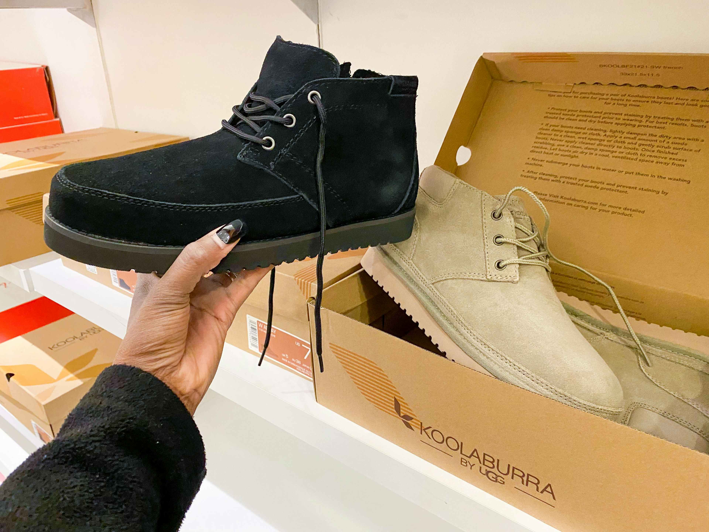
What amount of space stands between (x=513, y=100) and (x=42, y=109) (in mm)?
1351

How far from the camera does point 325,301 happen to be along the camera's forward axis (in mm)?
519

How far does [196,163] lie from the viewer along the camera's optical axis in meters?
0.46

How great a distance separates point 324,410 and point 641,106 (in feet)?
1.68

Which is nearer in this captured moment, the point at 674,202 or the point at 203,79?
the point at 674,202

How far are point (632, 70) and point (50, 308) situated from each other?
131 centimetres

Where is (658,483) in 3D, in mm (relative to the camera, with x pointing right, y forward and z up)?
(210, 331, -151)

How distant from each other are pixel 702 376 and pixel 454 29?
555mm

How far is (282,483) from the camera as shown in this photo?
2.94 feet

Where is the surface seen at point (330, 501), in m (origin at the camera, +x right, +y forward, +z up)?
(-0.04, 0.85, -0.42)

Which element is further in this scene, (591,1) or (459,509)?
(591,1)

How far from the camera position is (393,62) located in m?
0.79

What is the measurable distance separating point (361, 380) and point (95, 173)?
322 millimetres

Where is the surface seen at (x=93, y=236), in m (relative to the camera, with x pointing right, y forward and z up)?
(-0.23, 0.42, 0.03)

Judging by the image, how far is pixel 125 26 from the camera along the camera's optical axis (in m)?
1.19

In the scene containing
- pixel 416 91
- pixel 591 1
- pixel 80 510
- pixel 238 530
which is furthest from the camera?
pixel 238 530

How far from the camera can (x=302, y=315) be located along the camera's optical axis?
0.58 m

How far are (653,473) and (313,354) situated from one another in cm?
33

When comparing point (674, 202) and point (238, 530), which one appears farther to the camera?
point (238, 530)

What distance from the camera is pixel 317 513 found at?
83 cm

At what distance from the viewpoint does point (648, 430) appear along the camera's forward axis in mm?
459

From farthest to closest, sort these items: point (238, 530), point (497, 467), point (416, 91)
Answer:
point (238, 530)
point (416, 91)
point (497, 467)

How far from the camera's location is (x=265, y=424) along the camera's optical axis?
40.4 inches
